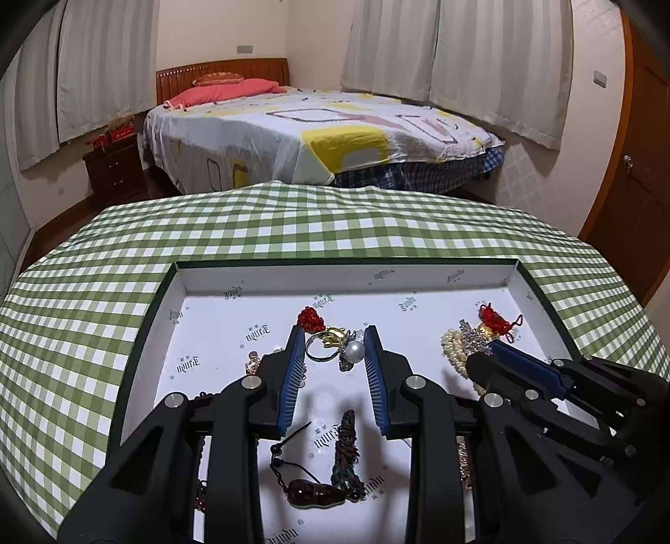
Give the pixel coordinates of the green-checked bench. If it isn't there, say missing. (292, 221)
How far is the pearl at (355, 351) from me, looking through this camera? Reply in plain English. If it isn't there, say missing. I'd say 0.118 meters.
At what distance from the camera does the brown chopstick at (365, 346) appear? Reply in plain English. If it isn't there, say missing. missing
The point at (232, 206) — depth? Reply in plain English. 0.316 meters, roughly.
